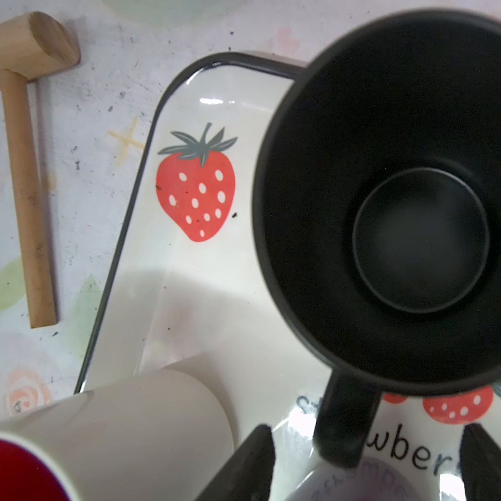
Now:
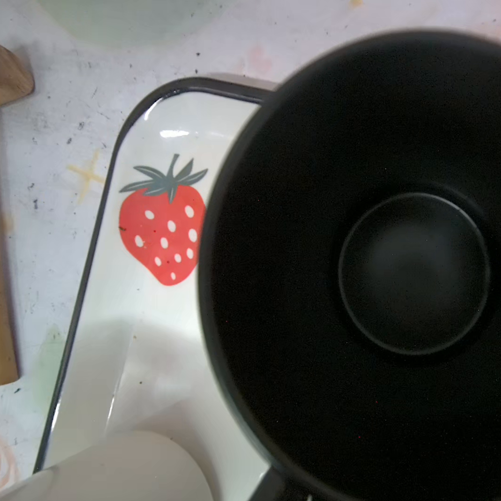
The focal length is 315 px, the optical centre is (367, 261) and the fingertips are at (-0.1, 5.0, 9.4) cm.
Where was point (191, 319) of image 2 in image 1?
[217, 273]
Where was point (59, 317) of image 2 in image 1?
[96, 268]
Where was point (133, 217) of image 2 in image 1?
[168, 178]
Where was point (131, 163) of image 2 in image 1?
[169, 128]
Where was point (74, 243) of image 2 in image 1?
[112, 202]
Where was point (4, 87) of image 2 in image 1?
[55, 56]
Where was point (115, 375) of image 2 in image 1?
[146, 321]
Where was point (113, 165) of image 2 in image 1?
[153, 129]
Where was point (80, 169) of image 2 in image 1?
[119, 134]
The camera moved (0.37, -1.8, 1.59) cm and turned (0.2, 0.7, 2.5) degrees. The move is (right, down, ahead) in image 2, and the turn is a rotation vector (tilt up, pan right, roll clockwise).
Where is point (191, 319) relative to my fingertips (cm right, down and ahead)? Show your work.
Same point in image 1: (217, 273)
Lens distortion: small, but non-square pixels can throw off triangulation
Depth ~ 16.7 cm
Right of the camera ~ -9.3 cm
Down from the camera ~ 2.8 cm
From the fingertips = (right, down, depth) - fingertips = (-9.3, 2.8, 16.7) - (-0.1, 5.0, 9.4) = (-9.2, -2.2, 7.3) cm
Between the fingers? no
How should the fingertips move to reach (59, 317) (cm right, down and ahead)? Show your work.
Same point in image 1: (96, 268)
Lens distortion: small, but non-square pixels can throw off triangulation
Depth ~ 18.5 cm
Right of the camera ~ -18.1 cm
Down from the camera ~ 3.0 cm
From the fingertips = (right, down, depth) - fingertips = (-18.1, 3.0, 18.5) - (-0.1, 5.0, 9.4) = (-18.0, -2.0, 9.1) cm
Between the fingers? no
